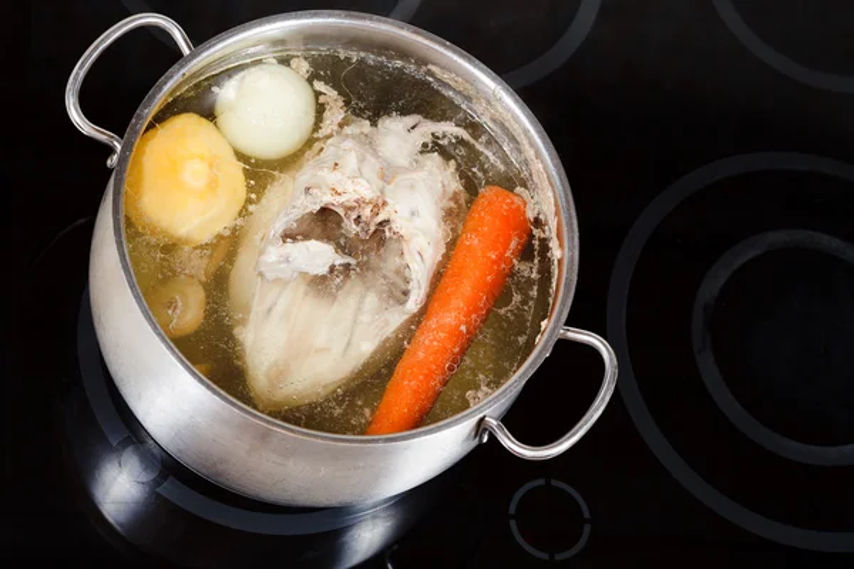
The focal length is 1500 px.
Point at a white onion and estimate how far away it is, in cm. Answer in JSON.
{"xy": [266, 111], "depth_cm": 80.2}
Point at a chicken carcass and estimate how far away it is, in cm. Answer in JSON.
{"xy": [340, 256], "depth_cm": 78.2}
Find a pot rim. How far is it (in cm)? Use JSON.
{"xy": [513, 113], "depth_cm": 79.5}
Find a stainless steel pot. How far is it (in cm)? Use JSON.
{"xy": [258, 434], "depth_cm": 67.8}
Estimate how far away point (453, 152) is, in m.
0.839
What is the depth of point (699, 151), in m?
0.933
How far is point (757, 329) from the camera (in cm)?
88.5
